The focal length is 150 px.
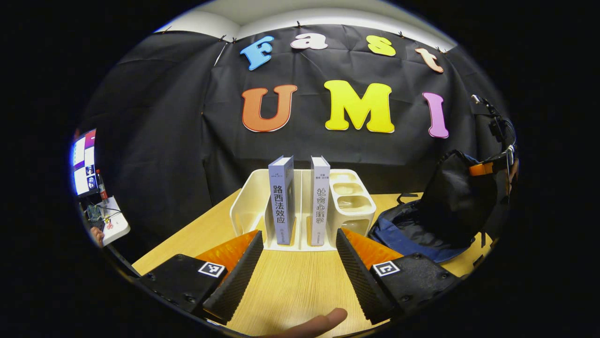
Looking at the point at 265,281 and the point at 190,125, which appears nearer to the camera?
the point at 265,281

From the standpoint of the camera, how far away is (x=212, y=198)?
0.812 m

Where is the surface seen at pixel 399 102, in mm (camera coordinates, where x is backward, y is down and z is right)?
(-545, -392, 502)

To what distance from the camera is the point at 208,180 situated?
0.784 metres

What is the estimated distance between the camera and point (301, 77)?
638 millimetres

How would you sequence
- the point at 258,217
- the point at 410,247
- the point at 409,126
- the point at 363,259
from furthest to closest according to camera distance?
the point at 409,126
the point at 258,217
the point at 410,247
the point at 363,259

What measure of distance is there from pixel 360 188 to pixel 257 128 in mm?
581

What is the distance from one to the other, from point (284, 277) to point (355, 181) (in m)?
0.341

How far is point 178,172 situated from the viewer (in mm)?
601

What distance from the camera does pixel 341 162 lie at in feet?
2.188

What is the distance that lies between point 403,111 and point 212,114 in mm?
1033

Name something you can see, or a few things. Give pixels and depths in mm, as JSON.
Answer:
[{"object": "pale book", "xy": [320, 202], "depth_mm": 305}, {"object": "cream bookshelf", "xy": [248, 207], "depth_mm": 400}, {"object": "bluish book", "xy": [281, 202], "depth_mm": 307}]

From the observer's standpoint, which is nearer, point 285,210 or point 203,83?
point 285,210

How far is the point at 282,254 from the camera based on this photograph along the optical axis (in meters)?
0.296

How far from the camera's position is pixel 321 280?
21.2 cm

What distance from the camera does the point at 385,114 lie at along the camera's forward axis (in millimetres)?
583

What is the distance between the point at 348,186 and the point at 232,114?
0.707 m

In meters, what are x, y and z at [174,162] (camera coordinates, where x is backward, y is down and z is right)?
(-0.570, -0.054, -0.656)
